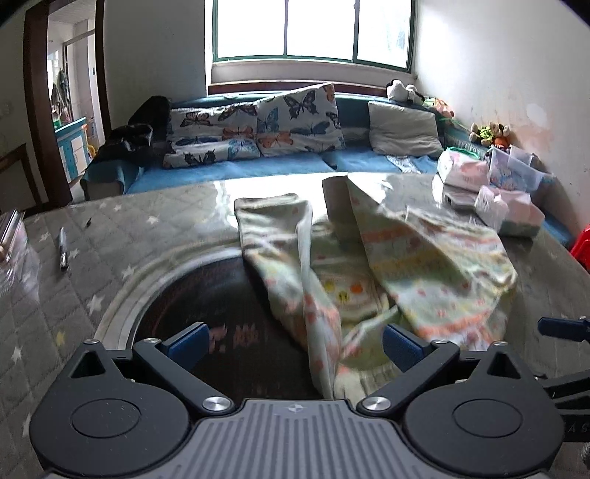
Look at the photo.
Quick one: depth of the quilted round table at x=110, y=228?
A) 0.77 meters B) 0.16 meters C) 1.69 meters D) 0.36 meters
-> D
Report the depth value at pixel x=469, y=152.
A) 0.94 meters B) 1.64 meters
-> B
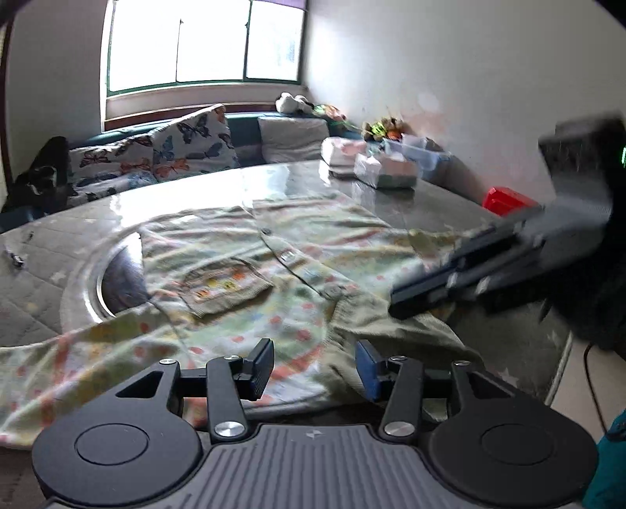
Quick one: depth of the glossy table at x=297, y=180?
A) 1.75 meters B) 0.57 meters C) 0.33 meters D) 1.00 meters
-> B
Report the depth value at pixel x=335, y=272.
A) 0.53 meters B) 0.28 meters C) 0.15 meters
-> B
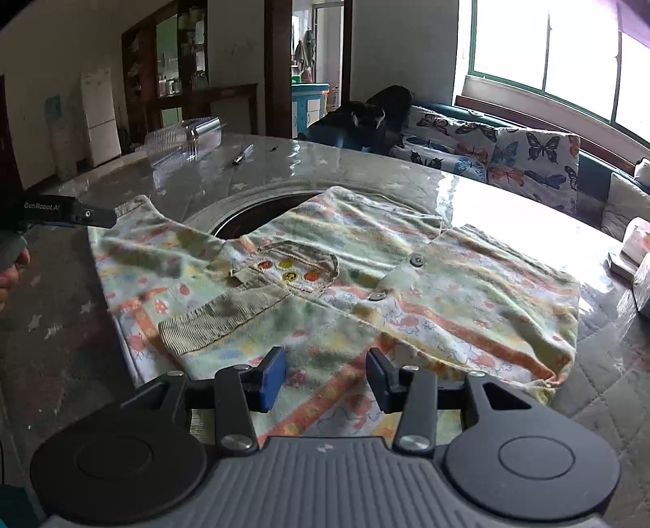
Quick one: depth of the printed shirt at x=406, y=293?
A) 0.24 meters B) 0.16 meters
-> A
Report the depth value at the dark round inset at x=260, y=213.
A) 0.20 meters B) 0.35 meters
-> B
